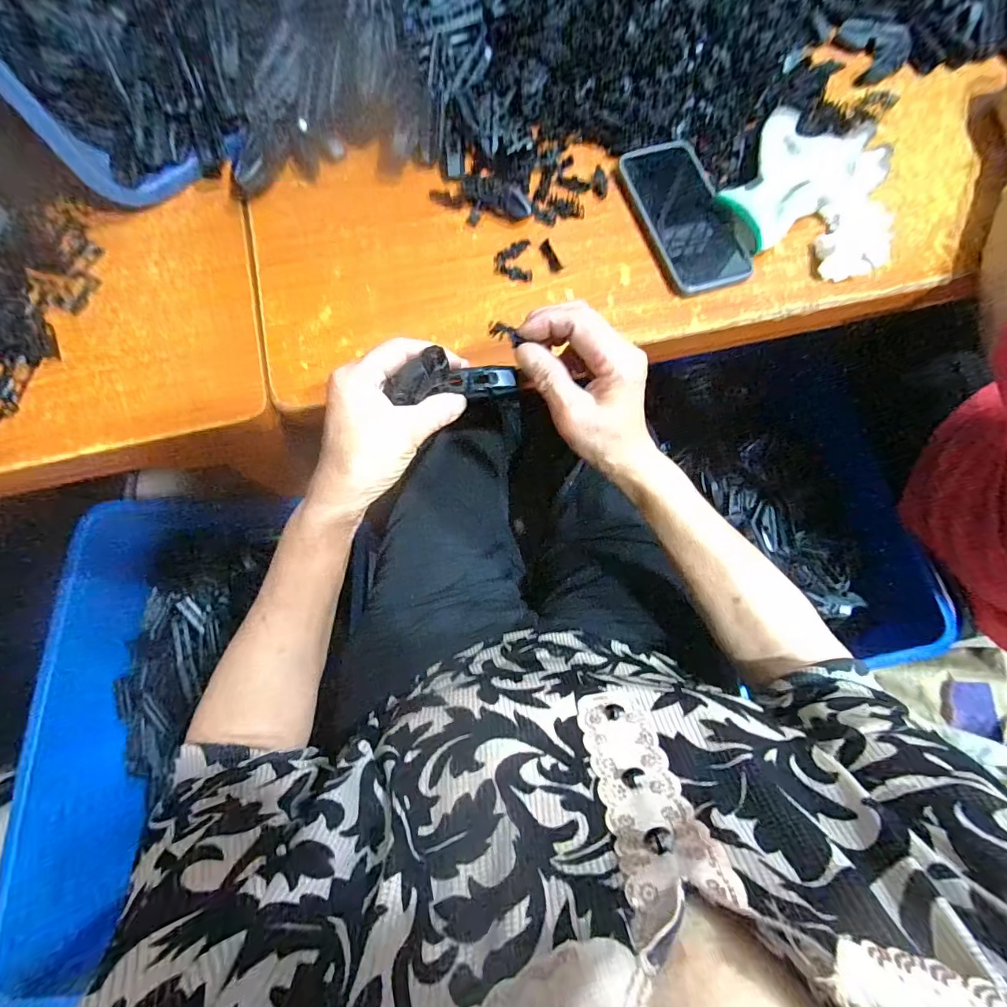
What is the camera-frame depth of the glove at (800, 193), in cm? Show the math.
Edge pixels: (717, 200), (878, 202)
Physical size parallel to the image plane ≈ 15.4 cm
Size in the image = sqrt((878 - 717)^2 + (202 - 200)^2) = 161 px
Focal length ≈ 460 px
Distance = focal length * physical size / size in the image = 460 * 15.4 / 161 = 44.0 cm
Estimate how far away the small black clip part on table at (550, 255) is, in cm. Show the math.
Edge pixels: (542, 241), (558, 272)
Physical size parallel to the image plane ≈ 3.3 cm
Size in the image = sqrt((558 - 542)^2 + (272 - 241)^2) = 35 px
Distance = focal length * physical size / size in the image = 460 * 3.3 / 35 = 43.4 cm
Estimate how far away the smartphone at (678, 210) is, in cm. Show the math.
Edge pixels: (648, 147), (720, 289)
Physical size parallel to the image plane ≈ 15.2 cm
Size in the image = sqrt((720 - 648)^2 + (289 - 147)^2) = 159 px
Distance = focal length * physical size / size in the image = 460 * 15.2 / 159 = 44.0 cm
